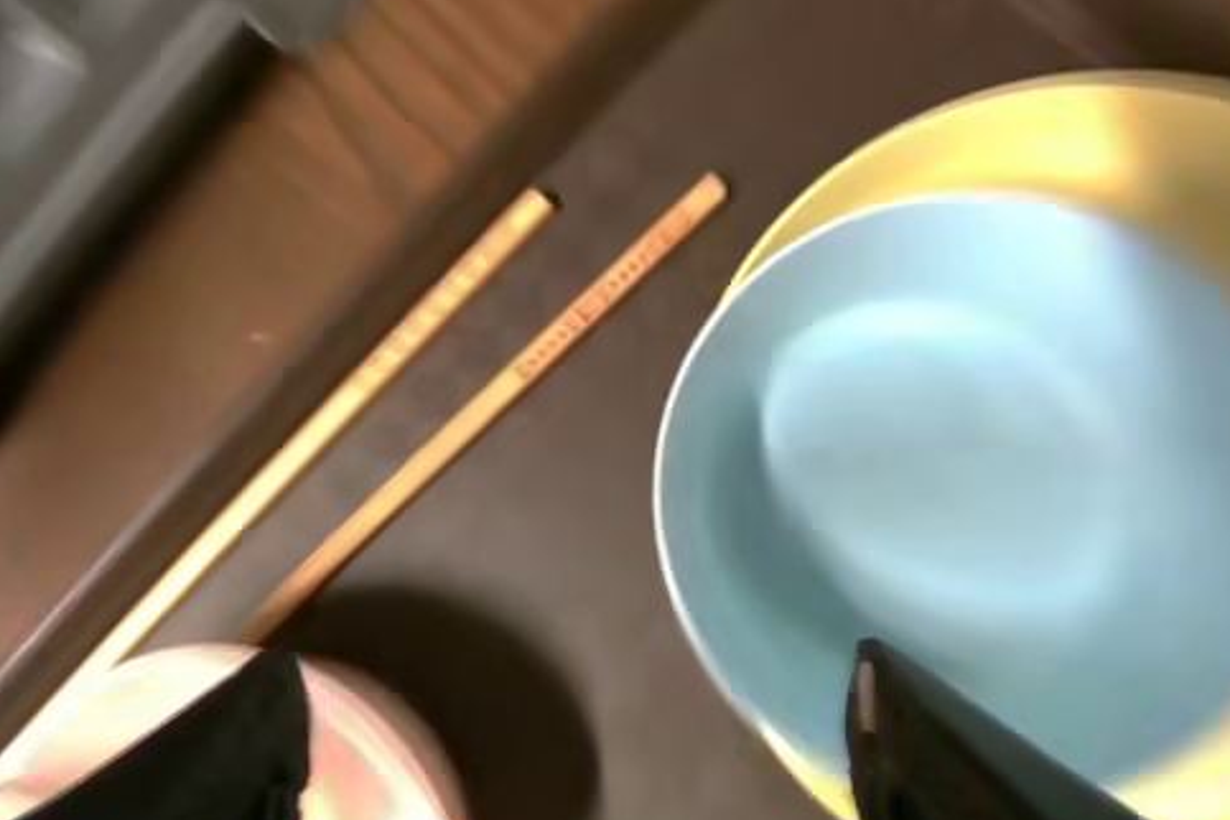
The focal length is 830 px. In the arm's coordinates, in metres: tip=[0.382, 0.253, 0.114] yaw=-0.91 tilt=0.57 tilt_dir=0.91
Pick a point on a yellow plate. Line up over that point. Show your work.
Yellow plate: at (1205, 159)
Spot straight below the gripper: (634, 608)
Gap right in the image ≈ 0.132 m
Gap up in the image ≈ 0.104 m
Image right, in the arm's axes = (cos(yaw), sin(yaw)) = (cos(-0.91), sin(-0.91)) = (0.614, -0.790)
Image up, in the arm's axes = (-sin(yaw), cos(yaw)) = (0.790, 0.614)
Move = gap right * image right + gap up * image up = 0.132 * (0.614, -0.790) + 0.104 * (0.790, 0.614) = (0.163, -0.040) m
New position = tip + move = (0.382, 0.253) + (0.163, -0.040) = (0.545, 0.213) m
Distance to move = sqrt(0.163^2 + (-0.040)^2) = 0.168 m
Lined up already (within 0.02 m)? 0.168 >= 0.02, so no
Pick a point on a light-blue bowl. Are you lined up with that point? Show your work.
Light-blue bowl: at (984, 457)
Spot straight below the gripper: (634, 608)
Gap right in the image ≈ 0.083 m
Gap up in the image ≈ 0.038 m
Image right, in the arm's axes = (cos(yaw), sin(yaw)) = (cos(-0.91), sin(-0.91)) = (0.614, -0.790)
Image up, in the arm's axes = (-sin(yaw), cos(yaw)) = (0.790, 0.614)
Move = gap right * image right + gap up * image up = 0.083 * (0.614, -0.790) + 0.038 * (0.790, 0.614) = (0.081, -0.042) m
New position = tip + move = (0.382, 0.253) + (0.081, -0.042) = (0.463, 0.211) m
Distance to move = sqrt(0.081^2 + (-0.042)^2) = 0.091 m
Lined up (within 0.02 m)? 0.091 >= 0.02, so no
